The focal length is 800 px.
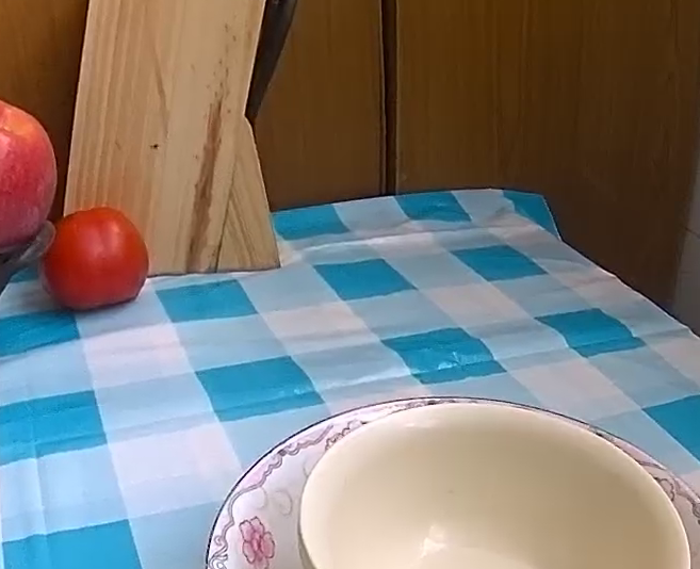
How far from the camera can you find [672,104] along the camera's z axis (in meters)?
0.79

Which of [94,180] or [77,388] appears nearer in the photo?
[77,388]

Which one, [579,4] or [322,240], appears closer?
[322,240]

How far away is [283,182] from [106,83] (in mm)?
203

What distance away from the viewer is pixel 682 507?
27.8cm

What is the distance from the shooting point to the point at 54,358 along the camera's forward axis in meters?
0.45

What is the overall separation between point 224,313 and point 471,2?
0.36 meters

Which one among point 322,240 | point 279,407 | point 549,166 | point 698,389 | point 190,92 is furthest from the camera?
point 549,166

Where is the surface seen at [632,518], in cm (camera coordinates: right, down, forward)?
(9.5, 7.1, 24.1)

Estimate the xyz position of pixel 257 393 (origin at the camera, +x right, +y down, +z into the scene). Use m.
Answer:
(-0.049, 0.058, 0.421)

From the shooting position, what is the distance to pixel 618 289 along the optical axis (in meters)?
0.58

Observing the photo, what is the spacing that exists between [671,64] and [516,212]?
0.843ft

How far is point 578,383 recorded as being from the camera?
450mm

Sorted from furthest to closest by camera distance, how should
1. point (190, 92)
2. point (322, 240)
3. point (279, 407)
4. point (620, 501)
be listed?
point (322, 240) > point (190, 92) > point (279, 407) > point (620, 501)

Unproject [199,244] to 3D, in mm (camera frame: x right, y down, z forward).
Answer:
(-105, -29, 559)

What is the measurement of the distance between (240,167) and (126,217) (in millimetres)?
86

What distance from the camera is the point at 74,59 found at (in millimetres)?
559

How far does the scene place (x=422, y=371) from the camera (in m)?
0.45

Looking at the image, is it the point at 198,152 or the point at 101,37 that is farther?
the point at 198,152

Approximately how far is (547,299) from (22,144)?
1.170ft

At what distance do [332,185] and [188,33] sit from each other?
0.739ft

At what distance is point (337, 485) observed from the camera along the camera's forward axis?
0.24 m

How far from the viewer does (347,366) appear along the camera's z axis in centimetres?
45.3
